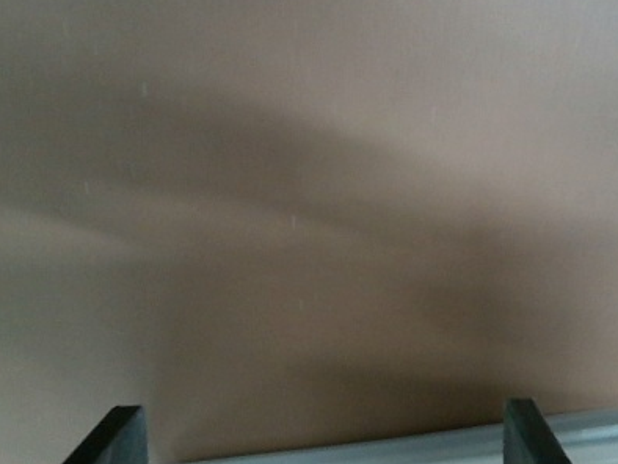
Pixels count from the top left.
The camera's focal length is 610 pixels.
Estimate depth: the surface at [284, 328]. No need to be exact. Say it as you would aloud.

twenty-nine centimetres

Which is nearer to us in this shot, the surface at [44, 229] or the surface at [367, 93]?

the surface at [367, 93]

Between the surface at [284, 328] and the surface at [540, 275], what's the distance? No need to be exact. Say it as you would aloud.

twelve centimetres

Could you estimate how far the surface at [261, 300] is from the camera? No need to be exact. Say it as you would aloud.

twenty-eight centimetres

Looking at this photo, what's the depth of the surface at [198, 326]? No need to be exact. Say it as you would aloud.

twenty-nine centimetres

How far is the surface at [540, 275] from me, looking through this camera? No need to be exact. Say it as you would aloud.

twenty-six centimetres

